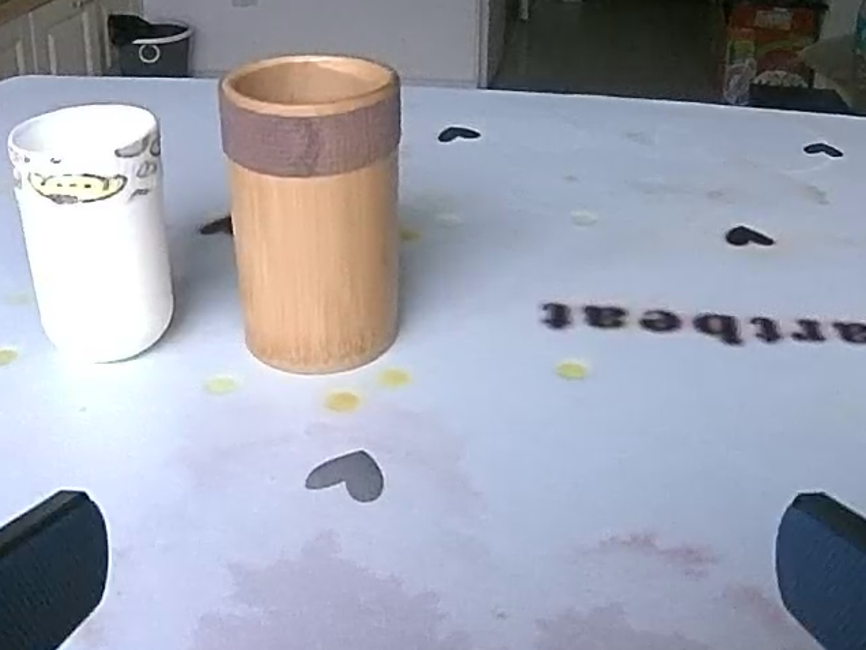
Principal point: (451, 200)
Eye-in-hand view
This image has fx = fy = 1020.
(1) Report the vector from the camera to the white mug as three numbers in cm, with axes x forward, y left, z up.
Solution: (39.3, 14.0, 1.3)
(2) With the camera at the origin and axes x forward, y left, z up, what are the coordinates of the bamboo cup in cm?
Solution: (39.1, 5.0, 2.0)
